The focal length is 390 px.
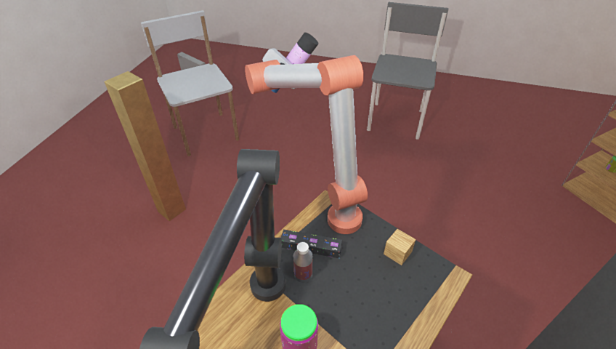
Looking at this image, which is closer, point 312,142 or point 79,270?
point 79,270

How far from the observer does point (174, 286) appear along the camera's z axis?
207.8cm

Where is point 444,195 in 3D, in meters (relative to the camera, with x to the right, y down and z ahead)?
(0.901, 0.142, 2.554)

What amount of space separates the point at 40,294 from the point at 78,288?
0.633 ft

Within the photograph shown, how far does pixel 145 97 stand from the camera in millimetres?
1881

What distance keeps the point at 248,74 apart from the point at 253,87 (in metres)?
0.046

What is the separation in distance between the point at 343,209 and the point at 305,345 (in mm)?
424

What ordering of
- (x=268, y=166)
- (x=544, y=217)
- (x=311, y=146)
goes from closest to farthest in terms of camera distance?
(x=268, y=166) → (x=544, y=217) → (x=311, y=146)

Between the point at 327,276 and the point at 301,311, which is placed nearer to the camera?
the point at 301,311

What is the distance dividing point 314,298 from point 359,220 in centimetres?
28.7

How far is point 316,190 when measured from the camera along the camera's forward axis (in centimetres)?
259.6

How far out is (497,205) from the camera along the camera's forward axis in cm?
249.3

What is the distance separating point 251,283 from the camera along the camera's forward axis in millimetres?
1056

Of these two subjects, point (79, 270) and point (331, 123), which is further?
point (79, 270)

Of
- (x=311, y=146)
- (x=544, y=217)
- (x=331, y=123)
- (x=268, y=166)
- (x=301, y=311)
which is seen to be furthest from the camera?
(x=311, y=146)

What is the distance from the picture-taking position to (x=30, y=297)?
203.4cm

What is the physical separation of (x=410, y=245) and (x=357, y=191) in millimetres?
217

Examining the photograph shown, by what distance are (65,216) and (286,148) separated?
151.8cm

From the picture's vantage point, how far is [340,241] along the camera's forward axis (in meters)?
1.159

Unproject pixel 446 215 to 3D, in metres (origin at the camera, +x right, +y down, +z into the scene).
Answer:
(0.872, 0.259, 2.432)

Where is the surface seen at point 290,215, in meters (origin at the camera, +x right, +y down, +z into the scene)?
(-0.108, 0.259, 2.435)

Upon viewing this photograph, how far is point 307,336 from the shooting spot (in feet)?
2.829

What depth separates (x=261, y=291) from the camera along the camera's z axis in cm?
103.9
